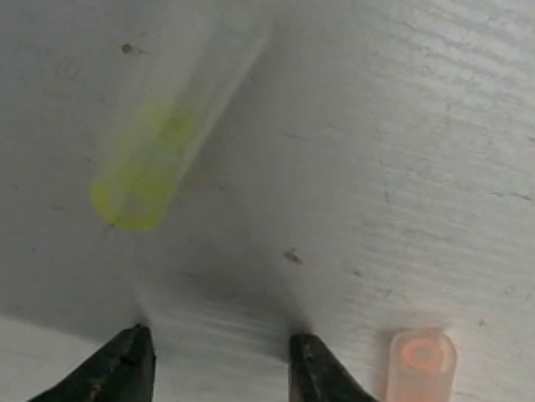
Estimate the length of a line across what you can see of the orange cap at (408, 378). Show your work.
Physical size ~ 1.4 cm
Edges: (383, 374), (451, 386)
Size in the image = sqrt((451 - 383)**2 + (386 - 374)**2) = 69 px
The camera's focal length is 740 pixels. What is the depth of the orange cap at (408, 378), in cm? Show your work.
Depth = focal length * physical size / size in the image = 740 * 1.4 / 69 = 15.0 cm
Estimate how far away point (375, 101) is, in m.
0.113
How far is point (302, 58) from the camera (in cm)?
10.9
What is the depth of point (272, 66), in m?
0.110
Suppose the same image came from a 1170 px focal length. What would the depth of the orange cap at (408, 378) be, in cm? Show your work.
Depth = focal length * physical size / size in the image = 1170 * 1.4 / 69 = 23.7 cm
